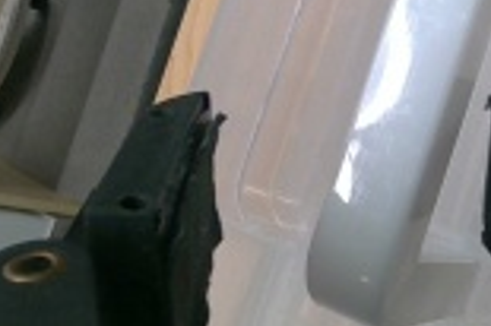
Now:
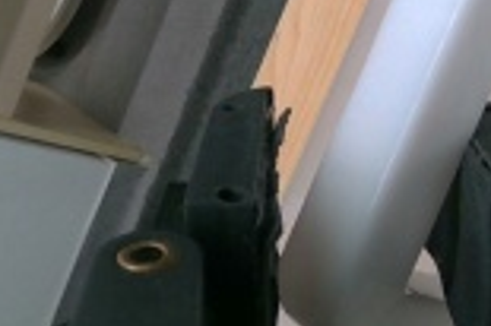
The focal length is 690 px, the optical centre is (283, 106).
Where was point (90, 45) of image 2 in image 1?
[24, 104]
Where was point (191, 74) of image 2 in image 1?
[126, 124]
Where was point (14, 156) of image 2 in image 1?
out of view
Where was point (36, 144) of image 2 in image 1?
out of view
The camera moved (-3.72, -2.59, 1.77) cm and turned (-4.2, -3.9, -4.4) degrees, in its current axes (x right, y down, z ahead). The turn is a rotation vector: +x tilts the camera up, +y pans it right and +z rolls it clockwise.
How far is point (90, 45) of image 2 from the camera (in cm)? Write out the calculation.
Same point in image 1: (24, 104)
Lens distortion: small
Without the rotation = (24, 104) rotated by (4.2, 3.9, 4.4) degrees = (78, 36)
Disparity in x = 78 - 90 = -12 px
Pixels from centre = 78 - 283 = -205 px
Depth = (focal length * move right - pixels from centre * move ahead) / disparity = (690 * (-3.72) - (-205) * 1.77) / (-12) = (-2566.8 - (-362.85)) / (-12) = -2203.95 / (-12) = 183.7 cm
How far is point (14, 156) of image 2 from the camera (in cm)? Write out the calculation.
Same point in image 1: out of view, so can't triangulate
Depth: about 137.1 cm
